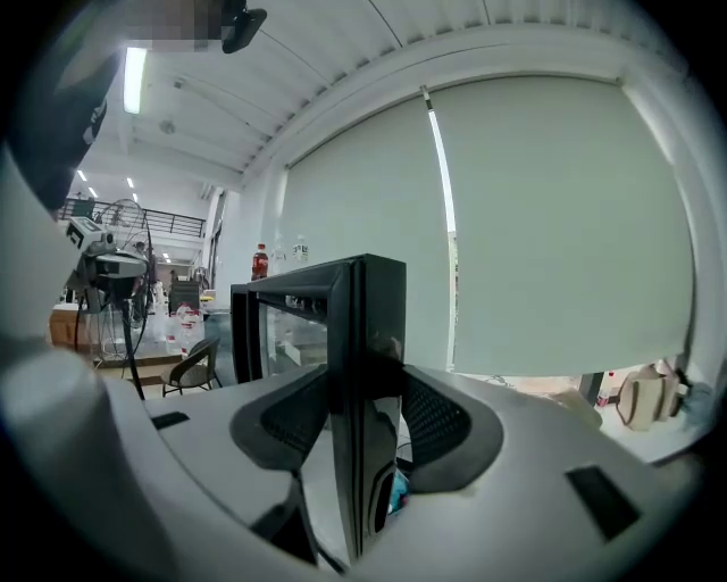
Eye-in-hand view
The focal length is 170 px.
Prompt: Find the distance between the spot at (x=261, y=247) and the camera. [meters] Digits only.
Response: 0.612

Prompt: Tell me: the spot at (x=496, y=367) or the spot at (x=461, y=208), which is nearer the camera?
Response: spot at (x=496, y=367)

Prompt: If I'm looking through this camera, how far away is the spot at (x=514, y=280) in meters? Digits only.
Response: 0.666

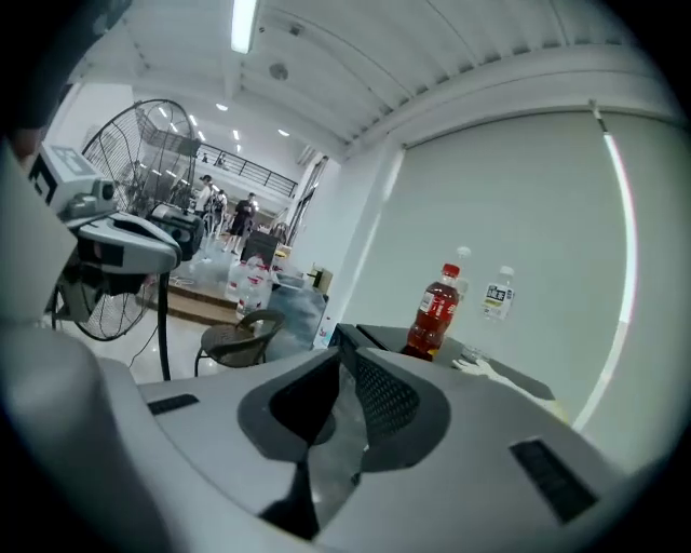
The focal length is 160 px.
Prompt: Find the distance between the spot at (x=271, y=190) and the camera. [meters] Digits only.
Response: 6.330

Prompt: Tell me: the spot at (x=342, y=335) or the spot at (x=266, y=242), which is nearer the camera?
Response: spot at (x=342, y=335)

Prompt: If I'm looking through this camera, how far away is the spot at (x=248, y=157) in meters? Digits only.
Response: 5.481

